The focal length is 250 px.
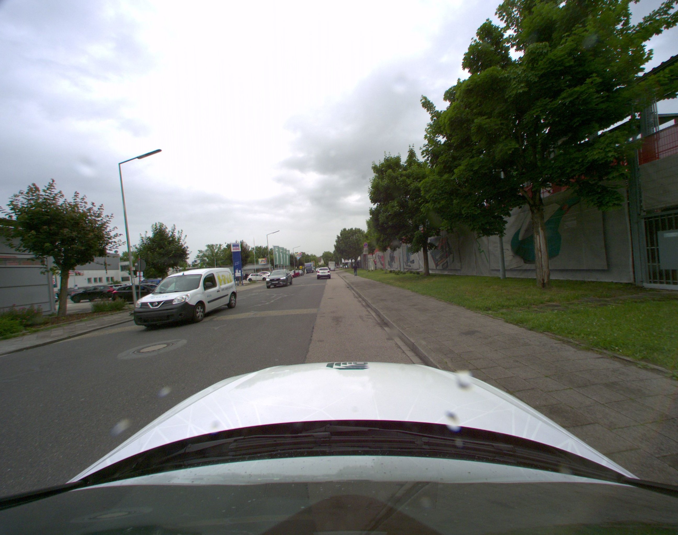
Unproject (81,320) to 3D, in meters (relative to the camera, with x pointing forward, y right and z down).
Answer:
(11.67, -12.06, 2.49)

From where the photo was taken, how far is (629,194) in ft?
24.2

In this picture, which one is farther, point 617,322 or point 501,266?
point 501,266

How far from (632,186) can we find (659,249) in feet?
6.18

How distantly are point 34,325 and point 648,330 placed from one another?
18.8m

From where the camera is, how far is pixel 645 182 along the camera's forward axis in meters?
6.97

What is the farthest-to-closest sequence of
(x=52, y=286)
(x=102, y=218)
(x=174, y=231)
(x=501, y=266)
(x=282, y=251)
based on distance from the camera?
1. (x=282, y=251)
2. (x=174, y=231)
3. (x=52, y=286)
4. (x=102, y=218)
5. (x=501, y=266)

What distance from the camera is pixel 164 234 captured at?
2250cm

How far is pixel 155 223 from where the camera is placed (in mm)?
22570

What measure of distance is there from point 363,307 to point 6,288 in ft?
59.7

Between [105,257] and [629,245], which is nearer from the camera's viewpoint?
[629,245]

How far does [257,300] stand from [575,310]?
12.2 meters

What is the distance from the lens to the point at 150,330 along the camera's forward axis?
7.62 meters

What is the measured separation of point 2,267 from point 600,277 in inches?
1028

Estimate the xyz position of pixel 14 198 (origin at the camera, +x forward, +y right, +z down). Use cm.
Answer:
(1120, -1452, -292)

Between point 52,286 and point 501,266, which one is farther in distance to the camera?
point 52,286

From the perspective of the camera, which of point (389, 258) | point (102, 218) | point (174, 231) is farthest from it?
point (389, 258)

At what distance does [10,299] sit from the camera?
1305 cm

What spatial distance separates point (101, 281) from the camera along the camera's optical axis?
75840 mm

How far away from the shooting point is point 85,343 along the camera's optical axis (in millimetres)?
6733

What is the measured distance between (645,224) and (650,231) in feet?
0.74

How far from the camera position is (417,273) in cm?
2205

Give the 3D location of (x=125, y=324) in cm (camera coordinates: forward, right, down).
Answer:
(990, -851, 226)
